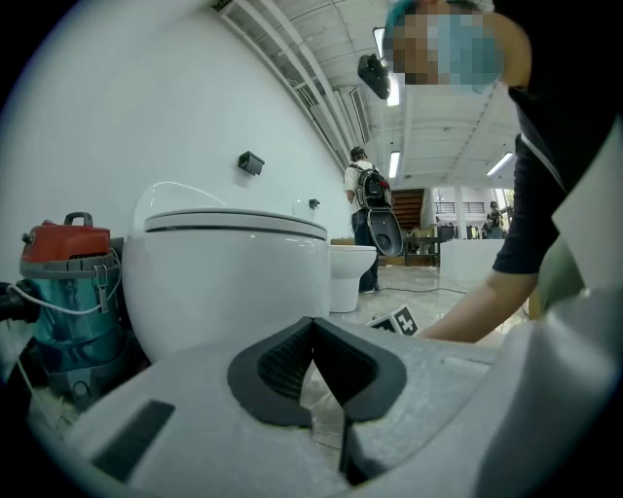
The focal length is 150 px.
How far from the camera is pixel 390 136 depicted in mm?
2519

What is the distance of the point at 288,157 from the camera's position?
1500 millimetres

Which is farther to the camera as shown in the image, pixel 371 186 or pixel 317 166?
pixel 317 166

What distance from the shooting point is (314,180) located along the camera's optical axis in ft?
6.90

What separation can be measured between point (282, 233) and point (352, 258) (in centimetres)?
74.3

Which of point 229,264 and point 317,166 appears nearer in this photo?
point 229,264

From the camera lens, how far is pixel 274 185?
1.32m

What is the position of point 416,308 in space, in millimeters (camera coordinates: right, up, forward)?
(735, -435, 861)

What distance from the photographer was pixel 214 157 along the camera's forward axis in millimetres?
768

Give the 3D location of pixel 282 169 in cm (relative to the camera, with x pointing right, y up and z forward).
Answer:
(-30.0, 81.2, 141.9)

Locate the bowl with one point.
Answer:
(229, 277)

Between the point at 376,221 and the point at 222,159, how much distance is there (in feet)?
4.43

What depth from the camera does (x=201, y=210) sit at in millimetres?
138

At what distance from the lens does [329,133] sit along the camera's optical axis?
2.34m

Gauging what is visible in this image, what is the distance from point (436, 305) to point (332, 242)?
1979 millimetres

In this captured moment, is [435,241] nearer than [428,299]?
No

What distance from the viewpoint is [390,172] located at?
3458 millimetres

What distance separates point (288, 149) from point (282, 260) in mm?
1758
